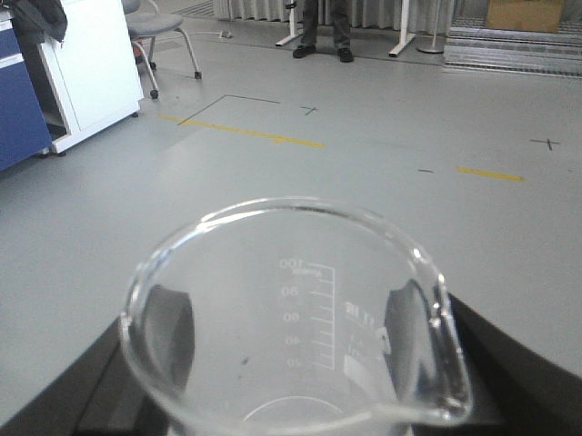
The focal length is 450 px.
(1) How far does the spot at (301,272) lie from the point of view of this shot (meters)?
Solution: Estimated at 0.13 metres.
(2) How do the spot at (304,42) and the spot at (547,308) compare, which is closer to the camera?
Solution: The spot at (547,308) is nearer the lens.
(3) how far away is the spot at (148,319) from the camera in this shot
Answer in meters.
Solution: Around 0.11 metres.
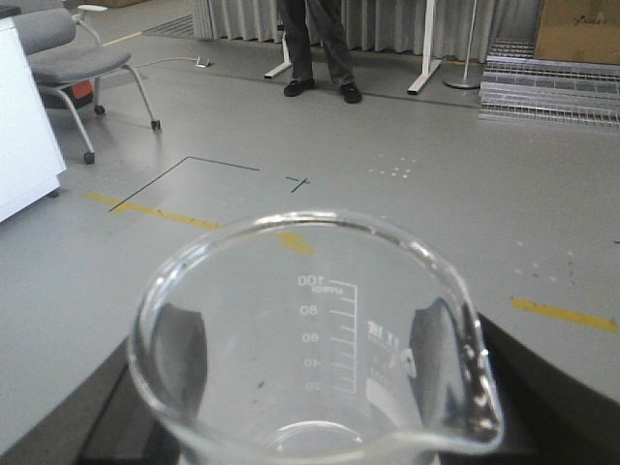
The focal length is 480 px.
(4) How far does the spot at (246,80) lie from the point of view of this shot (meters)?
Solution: Estimated at 3.42 metres.
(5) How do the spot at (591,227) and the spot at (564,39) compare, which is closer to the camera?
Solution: The spot at (591,227) is nearer the lens.
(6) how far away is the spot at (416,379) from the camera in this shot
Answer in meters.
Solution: Around 0.12 metres.
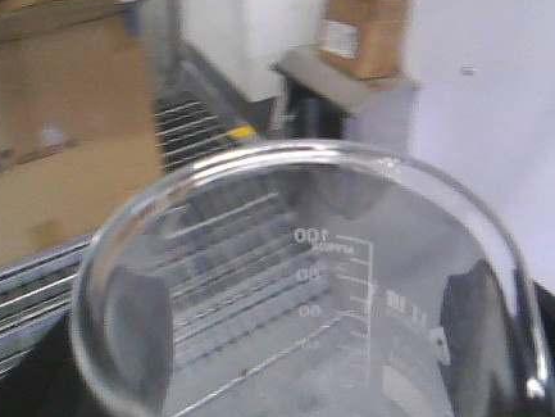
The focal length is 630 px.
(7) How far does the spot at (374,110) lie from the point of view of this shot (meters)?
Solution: Estimated at 1.52 metres.
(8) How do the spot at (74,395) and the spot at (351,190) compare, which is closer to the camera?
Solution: The spot at (74,395) is nearer the lens.
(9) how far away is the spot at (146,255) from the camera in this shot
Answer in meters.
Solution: Around 0.11 metres.
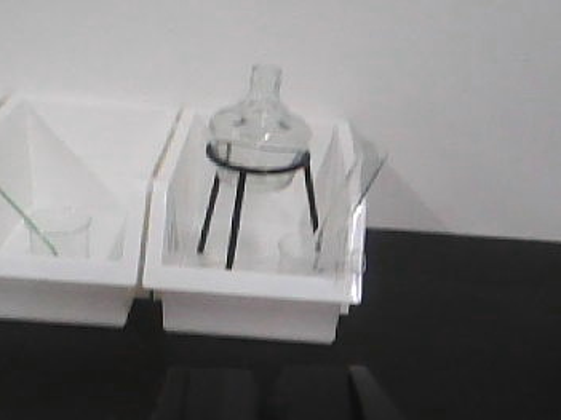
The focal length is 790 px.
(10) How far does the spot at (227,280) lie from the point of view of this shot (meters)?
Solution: Estimated at 0.55 metres.
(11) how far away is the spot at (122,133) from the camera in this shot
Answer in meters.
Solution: Around 0.74 metres.
